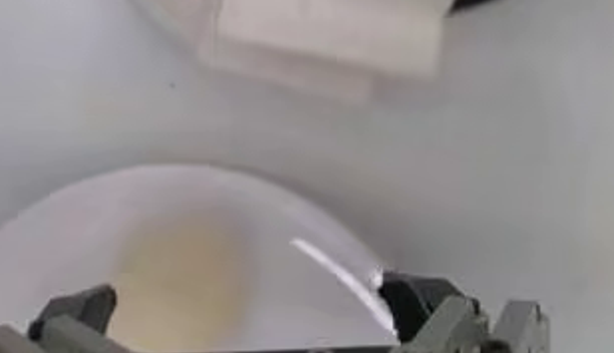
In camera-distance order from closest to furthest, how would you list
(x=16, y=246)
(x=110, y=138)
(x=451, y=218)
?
(x=16, y=246)
(x=110, y=138)
(x=451, y=218)

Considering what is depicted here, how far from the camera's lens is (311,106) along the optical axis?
0.43m

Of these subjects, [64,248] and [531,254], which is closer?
[64,248]

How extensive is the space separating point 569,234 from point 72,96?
1.109ft

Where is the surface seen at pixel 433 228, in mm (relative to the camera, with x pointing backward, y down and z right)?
(-444, 33, 80)

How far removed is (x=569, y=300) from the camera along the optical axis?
460 millimetres

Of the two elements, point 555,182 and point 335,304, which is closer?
point 335,304

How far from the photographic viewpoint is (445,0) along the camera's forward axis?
0.25m

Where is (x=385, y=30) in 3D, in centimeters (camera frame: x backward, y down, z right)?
(-24.4, -5.3, 2.8)

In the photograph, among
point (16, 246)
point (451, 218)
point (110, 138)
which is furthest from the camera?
point (451, 218)

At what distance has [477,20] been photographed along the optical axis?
0.47 m

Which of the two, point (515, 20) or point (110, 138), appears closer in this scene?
point (110, 138)

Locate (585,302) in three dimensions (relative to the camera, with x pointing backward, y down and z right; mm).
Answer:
(-462, 81, 179)

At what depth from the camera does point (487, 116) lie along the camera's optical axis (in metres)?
0.46

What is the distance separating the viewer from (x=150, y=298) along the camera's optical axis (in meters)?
0.39

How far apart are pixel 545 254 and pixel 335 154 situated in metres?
0.15

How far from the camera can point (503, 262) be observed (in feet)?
1.48

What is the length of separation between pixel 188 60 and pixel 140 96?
1.55 inches

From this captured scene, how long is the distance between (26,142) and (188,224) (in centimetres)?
11.2

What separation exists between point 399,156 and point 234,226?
122mm

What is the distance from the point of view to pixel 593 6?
19.42 inches

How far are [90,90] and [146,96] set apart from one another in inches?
1.40

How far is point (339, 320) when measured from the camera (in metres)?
0.41
